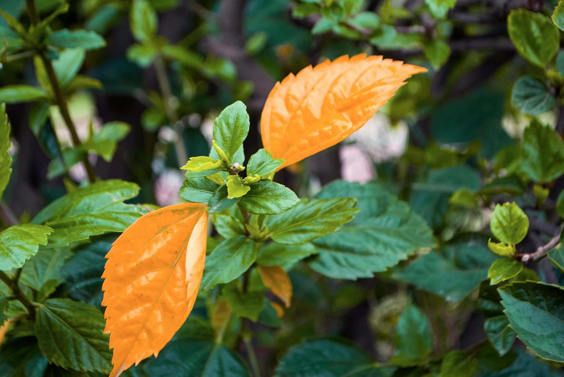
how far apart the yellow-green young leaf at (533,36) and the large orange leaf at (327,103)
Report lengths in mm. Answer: 120 mm
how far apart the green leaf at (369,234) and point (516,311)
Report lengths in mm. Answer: 79 mm
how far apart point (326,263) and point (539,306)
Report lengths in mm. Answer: 97 mm
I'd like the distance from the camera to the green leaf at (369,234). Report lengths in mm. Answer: 245 mm
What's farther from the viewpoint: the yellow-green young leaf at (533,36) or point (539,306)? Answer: The yellow-green young leaf at (533,36)
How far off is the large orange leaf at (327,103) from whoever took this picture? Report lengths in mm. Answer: 199 mm
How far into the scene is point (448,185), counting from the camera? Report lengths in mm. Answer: 346 mm
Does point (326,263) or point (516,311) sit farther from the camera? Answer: Point (326,263)
